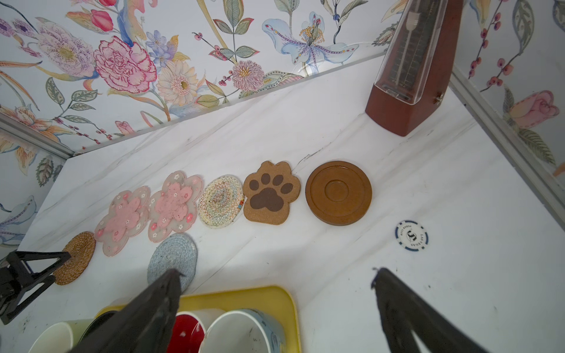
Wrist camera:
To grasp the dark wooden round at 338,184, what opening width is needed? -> About 10.7 centimetres, judging by the image.
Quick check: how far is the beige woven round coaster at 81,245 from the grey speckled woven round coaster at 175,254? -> It's about 28.4 centimetres.
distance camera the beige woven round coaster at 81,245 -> The depth is 46.8 centimetres.
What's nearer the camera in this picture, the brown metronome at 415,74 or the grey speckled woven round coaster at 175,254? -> It's the brown metronome.
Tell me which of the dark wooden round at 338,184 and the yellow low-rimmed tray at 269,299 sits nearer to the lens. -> The yellow low-rimmed tray, it seems.
